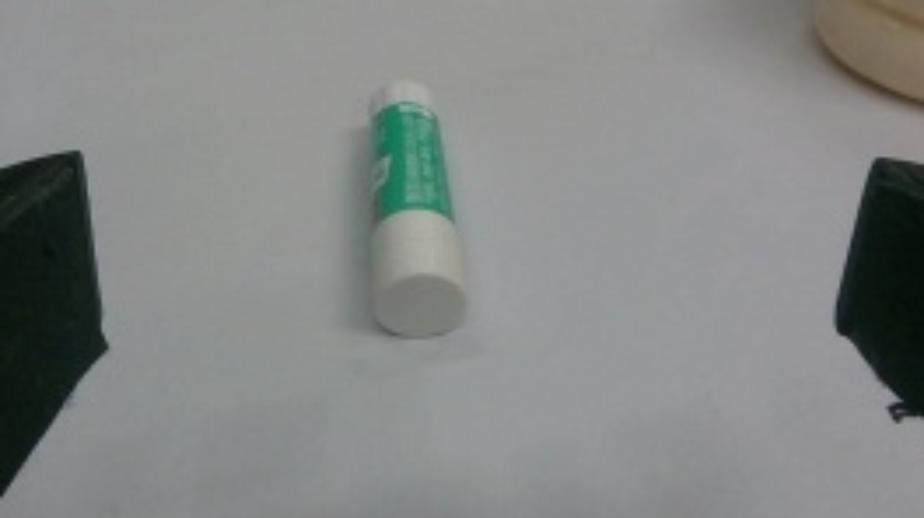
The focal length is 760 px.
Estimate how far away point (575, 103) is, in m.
0.310
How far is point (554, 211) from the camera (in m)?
0.257
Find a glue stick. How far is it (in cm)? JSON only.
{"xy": [418, 285], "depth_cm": 20.3}
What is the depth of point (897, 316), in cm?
8.2
